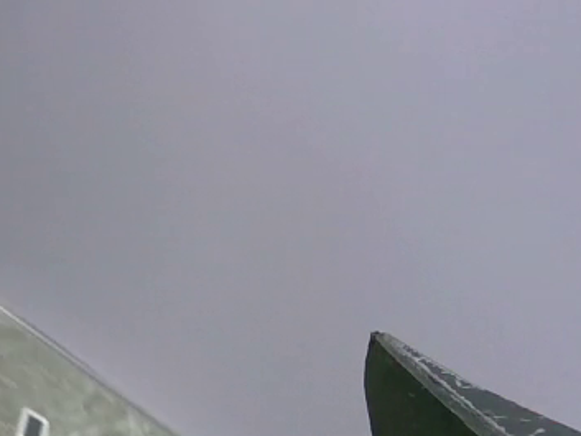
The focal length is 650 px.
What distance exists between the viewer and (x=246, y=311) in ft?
2.912

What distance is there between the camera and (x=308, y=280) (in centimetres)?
87.4

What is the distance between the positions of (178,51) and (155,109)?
74mm

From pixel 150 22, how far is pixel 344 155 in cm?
28.1

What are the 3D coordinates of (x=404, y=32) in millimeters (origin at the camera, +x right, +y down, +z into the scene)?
(126, -209, 769)

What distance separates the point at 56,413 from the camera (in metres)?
0.773

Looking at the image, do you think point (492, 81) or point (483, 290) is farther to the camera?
point (483, 290)

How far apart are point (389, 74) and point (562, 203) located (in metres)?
0.275

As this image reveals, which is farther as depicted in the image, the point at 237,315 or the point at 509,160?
the point at 237,315

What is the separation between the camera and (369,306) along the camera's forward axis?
2.924 ft

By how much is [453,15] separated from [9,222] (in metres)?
0.604

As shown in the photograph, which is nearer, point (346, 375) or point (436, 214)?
point (436, 214)

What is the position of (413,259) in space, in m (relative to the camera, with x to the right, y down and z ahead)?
(0.159, 0.055, 0.869)

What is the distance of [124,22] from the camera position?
74.5 cm

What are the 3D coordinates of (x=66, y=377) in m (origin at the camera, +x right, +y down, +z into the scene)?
(-0.307, 0.219, 0.842)

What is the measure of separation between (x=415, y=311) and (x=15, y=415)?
0.536 meters

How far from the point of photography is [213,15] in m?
0.749

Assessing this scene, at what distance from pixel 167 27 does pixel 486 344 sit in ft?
1.953

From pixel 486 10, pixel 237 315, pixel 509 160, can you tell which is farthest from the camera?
pixel 237 315

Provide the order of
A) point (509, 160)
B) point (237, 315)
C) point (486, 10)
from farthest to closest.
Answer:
point (237, 315), point (509, 160), point (486, 10)

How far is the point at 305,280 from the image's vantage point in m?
0.873

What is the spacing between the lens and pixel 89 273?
2.813 ft

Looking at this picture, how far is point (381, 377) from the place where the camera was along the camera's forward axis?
0.134 metres
